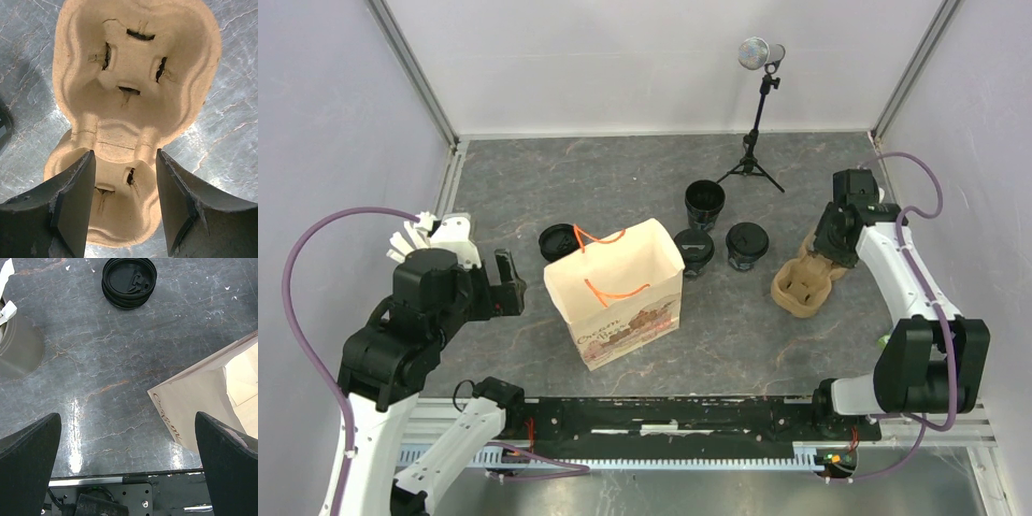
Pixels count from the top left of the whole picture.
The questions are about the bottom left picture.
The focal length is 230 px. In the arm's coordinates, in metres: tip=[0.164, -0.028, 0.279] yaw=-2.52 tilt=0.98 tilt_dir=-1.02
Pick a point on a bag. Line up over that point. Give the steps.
Bag: pixel (189, 399)
Going straight down, the gripper lands at: (113, 412)
Gap right in the image ≈ 0.075 m
Gap up in the image ≈ 0.015 m
Image right, in the arm's axes = (cos(yaw), sin(yaw)) = (cos(-2.52), sin(-2.52)) = (-0.813, -0.582)
Image up, in the arm's axes = (-sin(yaw), cos(yaw)) = (0.582, -0.813)
Move = gap right × image right + gap up × image up = 0.075 × (-0.813, -0.582) + 0.015 × (0.582, -0.813) = (-0.052, -0.056) m
Target = tip + move = (0.164, -0.028) + (-0.052, -0.056) = (0.112, -0.084) m
Distance to move = √((-0.052)² + (-0.056)²) = 0.076 m
Lined up before the move (within 0.02 m)? 0.076 ≥ 0.02, so no
